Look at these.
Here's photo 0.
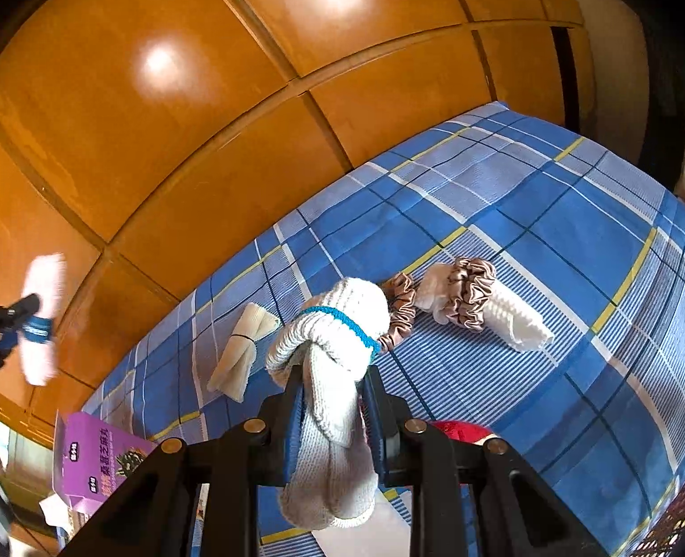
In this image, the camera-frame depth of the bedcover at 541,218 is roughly 0.219 m.
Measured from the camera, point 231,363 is 0.246 m away.
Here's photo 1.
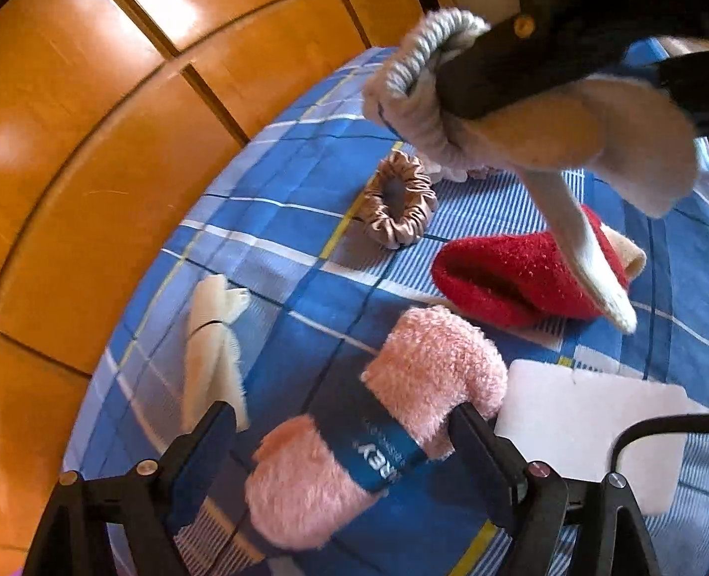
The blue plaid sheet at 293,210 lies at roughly 0.240 m from the camera.
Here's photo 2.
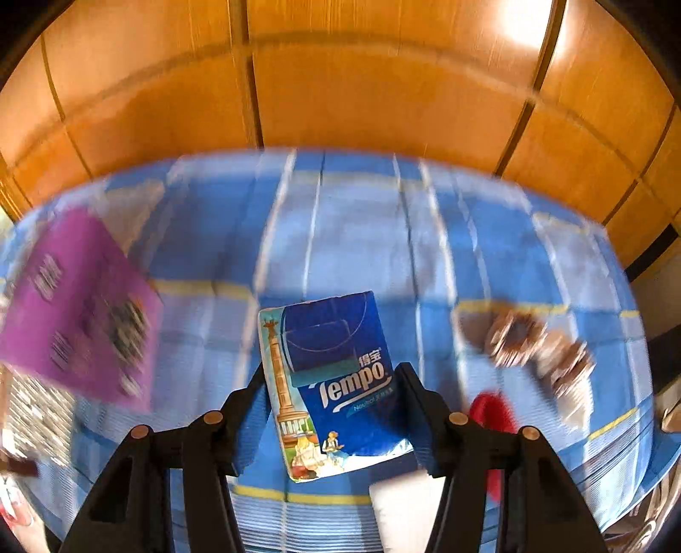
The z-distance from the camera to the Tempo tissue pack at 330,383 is 0.099 m.
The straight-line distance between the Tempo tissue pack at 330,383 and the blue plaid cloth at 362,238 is 0.170 m.
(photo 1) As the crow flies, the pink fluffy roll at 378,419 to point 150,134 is 0.377 m.
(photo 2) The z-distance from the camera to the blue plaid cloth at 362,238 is 0.241 m.
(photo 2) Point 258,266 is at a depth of 0.221 m.
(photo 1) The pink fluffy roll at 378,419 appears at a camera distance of 0.101 m.
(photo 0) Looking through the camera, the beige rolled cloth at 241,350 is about 0.251 m away.
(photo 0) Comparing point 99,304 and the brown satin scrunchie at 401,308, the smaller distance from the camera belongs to the brown satin scrunchie at 401,308.
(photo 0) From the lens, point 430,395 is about 0.177 m away.
